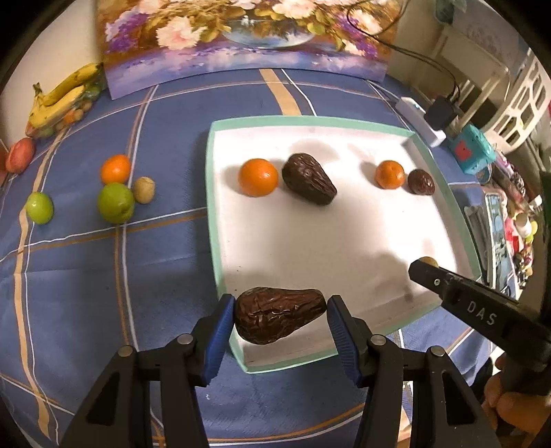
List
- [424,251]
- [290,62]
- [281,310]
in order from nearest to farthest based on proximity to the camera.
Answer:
[281,310]
[424,251]
[290,62]

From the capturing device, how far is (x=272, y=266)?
0.17 meters

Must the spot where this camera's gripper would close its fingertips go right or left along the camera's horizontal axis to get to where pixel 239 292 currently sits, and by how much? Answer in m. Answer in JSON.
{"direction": "left", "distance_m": 0.031}

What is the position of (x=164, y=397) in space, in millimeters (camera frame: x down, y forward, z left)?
(49, 46, 36)

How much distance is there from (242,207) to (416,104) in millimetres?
408

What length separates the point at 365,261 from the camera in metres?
0.19

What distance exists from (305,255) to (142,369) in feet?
0.49

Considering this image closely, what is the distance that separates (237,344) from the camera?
132 millimetres

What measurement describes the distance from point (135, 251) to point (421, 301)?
0.944 feet

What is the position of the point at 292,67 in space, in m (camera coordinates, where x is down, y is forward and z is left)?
(-0.337, 0.306, -0.026)

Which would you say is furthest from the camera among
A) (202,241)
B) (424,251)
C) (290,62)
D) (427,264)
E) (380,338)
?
(290,62)

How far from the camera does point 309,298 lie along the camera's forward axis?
0.12 m

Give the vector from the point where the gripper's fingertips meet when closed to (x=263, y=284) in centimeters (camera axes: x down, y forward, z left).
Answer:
(0.0, 3.7, 1.2)

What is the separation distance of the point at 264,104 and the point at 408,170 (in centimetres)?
21.8

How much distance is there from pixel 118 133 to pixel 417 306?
1.419 ft

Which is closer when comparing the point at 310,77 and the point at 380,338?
the point at 380,338

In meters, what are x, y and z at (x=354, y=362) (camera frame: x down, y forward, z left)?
(0.048, 0.070, -0.030)

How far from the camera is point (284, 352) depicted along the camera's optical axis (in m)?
0.15

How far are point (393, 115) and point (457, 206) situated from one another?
21.1 centimetres

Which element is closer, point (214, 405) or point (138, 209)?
point (214, 405)

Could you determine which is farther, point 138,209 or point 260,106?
point 260,106

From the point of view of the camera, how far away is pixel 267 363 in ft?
0.46

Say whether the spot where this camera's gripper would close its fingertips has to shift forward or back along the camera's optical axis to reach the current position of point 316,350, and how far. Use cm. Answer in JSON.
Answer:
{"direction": "forward", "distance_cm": 2.1}

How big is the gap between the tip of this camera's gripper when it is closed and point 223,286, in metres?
0.04

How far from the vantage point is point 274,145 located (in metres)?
0.22

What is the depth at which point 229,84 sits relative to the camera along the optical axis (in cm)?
26.1

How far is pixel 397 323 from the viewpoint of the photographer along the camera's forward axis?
0.526 feet
